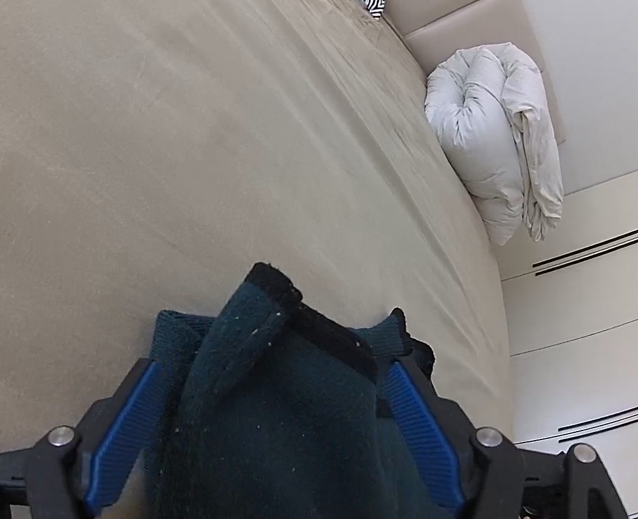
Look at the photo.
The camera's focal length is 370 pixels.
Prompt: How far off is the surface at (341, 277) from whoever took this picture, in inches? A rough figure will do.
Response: That's 11 inches.

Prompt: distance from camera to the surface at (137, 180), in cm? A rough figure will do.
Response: About 14 centimeters.

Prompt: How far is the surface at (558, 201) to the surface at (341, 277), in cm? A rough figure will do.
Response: About 122 centimeters apart.

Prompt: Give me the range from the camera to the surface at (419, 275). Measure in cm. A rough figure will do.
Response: Around 44 centimeters.

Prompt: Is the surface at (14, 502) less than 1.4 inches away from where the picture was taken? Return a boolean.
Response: false

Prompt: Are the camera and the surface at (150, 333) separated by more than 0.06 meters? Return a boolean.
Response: true

